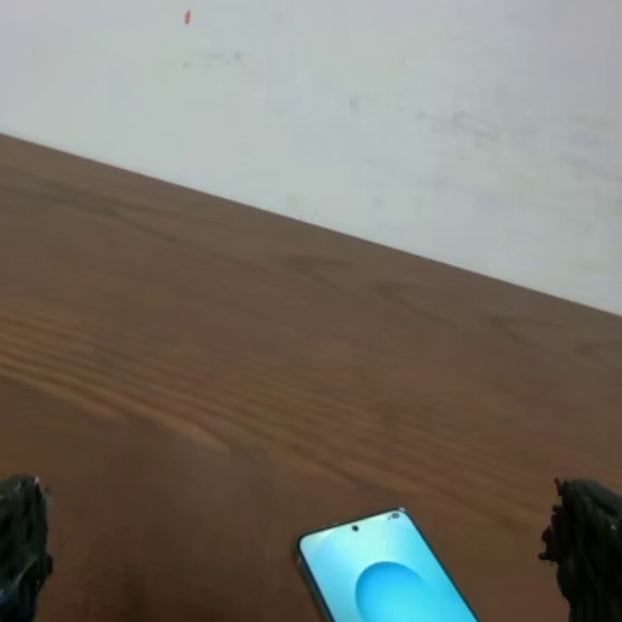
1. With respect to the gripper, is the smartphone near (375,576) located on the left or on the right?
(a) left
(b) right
b
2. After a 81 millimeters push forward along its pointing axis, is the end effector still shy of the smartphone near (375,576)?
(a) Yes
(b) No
a
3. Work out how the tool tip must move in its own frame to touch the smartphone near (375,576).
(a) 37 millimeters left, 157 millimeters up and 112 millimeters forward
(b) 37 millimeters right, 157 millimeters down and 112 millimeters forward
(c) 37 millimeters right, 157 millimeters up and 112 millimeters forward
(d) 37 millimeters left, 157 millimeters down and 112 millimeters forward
b
